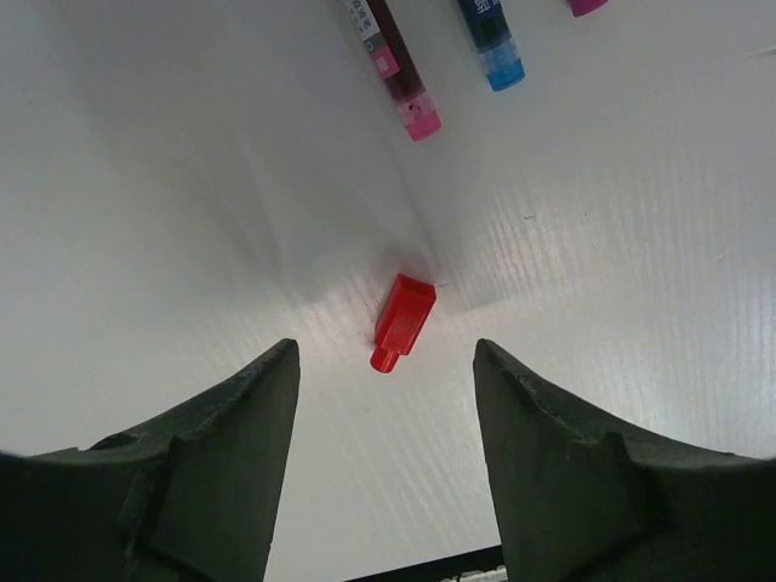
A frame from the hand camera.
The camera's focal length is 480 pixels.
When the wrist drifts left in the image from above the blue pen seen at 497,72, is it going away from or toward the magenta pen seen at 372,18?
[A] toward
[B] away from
[A] toward
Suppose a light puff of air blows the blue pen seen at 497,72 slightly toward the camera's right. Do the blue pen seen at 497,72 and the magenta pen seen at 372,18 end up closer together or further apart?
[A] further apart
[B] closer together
[A] further apart
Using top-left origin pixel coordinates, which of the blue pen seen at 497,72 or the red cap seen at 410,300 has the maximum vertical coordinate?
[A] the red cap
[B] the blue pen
[A] the red cap
